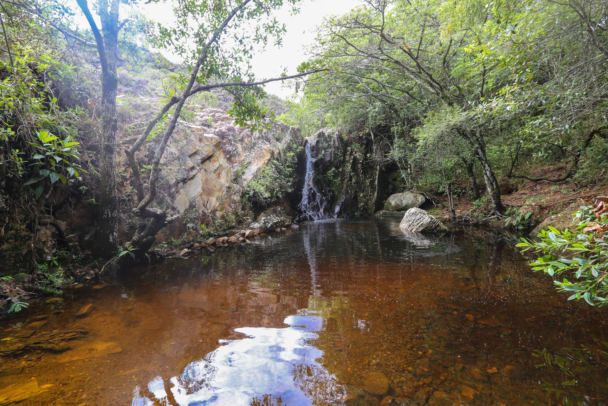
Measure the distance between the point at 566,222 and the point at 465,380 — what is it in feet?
19.5

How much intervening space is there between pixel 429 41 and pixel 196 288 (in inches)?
419

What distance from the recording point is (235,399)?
171 centimetres

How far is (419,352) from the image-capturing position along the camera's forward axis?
2111 mm

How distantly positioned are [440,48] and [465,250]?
751 cm

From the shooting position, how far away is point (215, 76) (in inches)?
203

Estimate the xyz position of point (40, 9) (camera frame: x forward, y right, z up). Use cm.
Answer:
(394, -447, 329)

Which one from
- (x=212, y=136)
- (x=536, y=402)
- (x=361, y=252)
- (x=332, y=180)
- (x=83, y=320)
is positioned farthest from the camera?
(x=332, y=180)

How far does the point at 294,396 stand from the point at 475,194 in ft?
43.3

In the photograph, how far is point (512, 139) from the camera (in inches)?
328

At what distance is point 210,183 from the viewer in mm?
8266

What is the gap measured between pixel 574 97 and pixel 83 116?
32.7ft

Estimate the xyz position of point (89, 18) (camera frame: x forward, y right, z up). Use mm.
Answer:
(4148, -3843, 3288)

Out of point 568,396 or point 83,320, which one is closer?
point 568,396

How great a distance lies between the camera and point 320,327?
259 cm

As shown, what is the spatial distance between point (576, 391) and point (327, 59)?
598 centimetres

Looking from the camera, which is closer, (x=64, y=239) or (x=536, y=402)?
(x=536, y=402)

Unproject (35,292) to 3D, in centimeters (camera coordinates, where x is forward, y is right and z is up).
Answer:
(341, -395, -131)

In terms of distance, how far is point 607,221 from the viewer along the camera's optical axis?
5.12 ft

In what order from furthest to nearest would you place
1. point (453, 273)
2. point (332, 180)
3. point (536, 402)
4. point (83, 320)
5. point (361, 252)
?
1. point (332, 180)
2. point (361, 252)
3. point (453, 273)
4. point (83, 320)
5. point (536, 402)

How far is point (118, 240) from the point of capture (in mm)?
5129

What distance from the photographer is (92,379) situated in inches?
73.7

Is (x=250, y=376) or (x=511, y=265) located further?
(x=511, y=265)
